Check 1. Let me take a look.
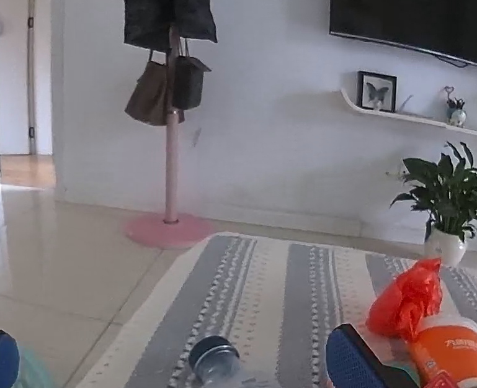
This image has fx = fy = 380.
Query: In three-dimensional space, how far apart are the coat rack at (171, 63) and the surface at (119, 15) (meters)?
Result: 0.53 m
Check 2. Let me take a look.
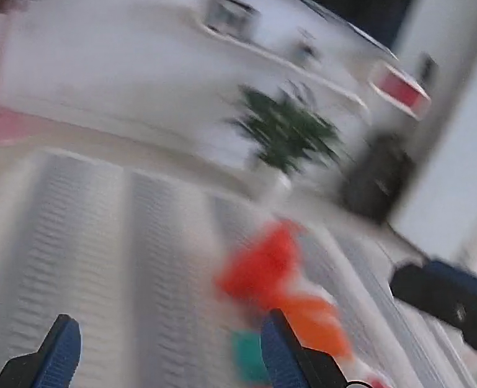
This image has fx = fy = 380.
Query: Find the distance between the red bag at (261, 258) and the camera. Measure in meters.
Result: 0.37 m
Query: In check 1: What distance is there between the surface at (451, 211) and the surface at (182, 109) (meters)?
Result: 1.16 m
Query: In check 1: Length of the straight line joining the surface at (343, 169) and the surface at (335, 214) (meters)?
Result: 0.22 m
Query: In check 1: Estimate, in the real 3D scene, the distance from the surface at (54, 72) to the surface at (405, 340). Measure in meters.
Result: 1.99 m
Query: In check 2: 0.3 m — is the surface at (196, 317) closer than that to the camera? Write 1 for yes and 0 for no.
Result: 0
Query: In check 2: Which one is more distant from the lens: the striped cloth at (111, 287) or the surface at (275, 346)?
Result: The striped cloth at (111, 287)
